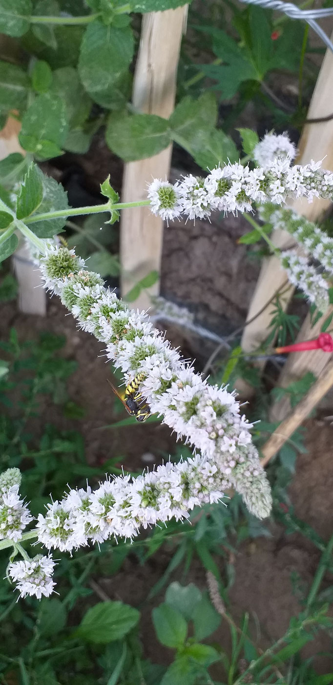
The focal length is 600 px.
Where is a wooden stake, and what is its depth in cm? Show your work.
Location: (157, 165)
Endpoints: (133, 305), (166, 11)
Size in the image = √((166 − 133)² + (305 − 11)²) = 296 px
Actual size ≈ 11.9 cm
Distance = focal length × actual size ÷ size in the image = 600 × 11.9 ÷ 296 = 24.1 cm
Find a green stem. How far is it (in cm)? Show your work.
Location: (86, 211)
Endpoints: (25, 219), (149, 201)
Size in the image = √((149 − 25)² + (219 − 201)²) = 125 px
Actual size ≈ 3.6 cm
Distance = focal length × actual size ÷ size in the image = 600 × 3.6 ÷ 125 = 17.3 cm
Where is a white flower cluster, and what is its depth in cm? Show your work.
Location: (163, 375)
Endpoints: (48, 248), (270, 509)
Size in the image = √((270 − 48)² + (509 − 248)²) = 343 px
Actual size ≈ 8.3 cm
Distance = focal length × actual size ÷ size in the image = 600 × 8.3 ÷ 343 = 14.5 cm
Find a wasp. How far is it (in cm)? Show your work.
Location: (134, 399)
Endpoints: (127, 385), (142, 421)
Size in the image = √((142 − 127)² + (421 − 385)²) = 39 px
Actual size ≈ 1.2 cm
Distance = focal length × actual size ÷ size in the image = 600 × 1.2 ÷ 39 = 18.5 cm
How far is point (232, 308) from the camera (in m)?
0.340
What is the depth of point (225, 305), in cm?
34.1
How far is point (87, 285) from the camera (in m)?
0.160
